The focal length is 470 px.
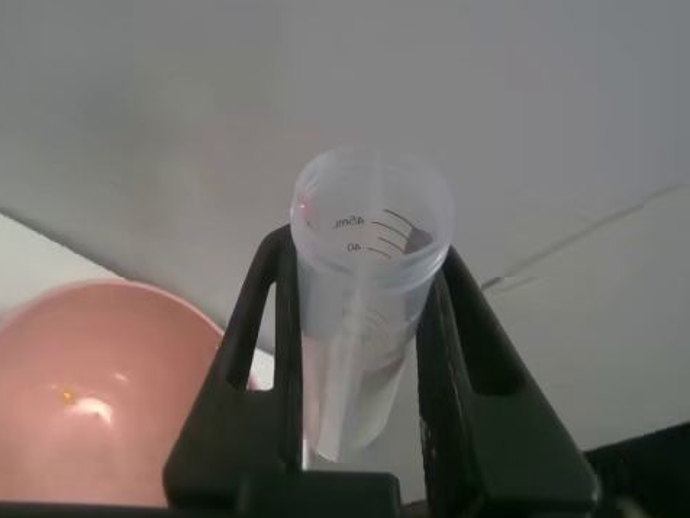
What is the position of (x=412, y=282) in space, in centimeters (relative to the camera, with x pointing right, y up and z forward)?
(1.4, -0.5, 9.8)

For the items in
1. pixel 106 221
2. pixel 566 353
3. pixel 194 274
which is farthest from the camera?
pixel 566 353

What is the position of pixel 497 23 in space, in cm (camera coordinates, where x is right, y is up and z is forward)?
(7.0, 10.8, 22.1)

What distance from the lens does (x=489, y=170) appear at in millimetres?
281

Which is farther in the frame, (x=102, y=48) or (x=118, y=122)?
(x=118, y=122)

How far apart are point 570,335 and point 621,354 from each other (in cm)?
6.8

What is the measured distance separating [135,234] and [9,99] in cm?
10.0

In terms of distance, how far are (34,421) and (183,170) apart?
151 mm

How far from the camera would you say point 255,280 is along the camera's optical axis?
105 millimetres

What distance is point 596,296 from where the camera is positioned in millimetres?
377

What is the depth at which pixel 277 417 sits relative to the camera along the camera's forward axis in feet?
0.24

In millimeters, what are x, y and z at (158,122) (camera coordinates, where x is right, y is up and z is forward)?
(-98, 72, 242)

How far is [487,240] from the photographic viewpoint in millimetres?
323

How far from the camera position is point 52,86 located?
22.3cm

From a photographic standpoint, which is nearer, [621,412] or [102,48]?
[102,48]

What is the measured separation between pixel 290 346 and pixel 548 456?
0.154 feet

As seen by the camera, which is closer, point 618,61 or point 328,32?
point 328,32

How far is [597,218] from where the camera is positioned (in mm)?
316

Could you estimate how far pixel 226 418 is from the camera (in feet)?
0.24

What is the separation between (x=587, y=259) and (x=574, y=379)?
18.3 cm

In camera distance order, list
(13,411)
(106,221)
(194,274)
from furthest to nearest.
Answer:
(194,274), (106,221), (13,411)

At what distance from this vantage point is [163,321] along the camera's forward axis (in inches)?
9.98

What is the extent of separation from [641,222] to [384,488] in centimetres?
32.5
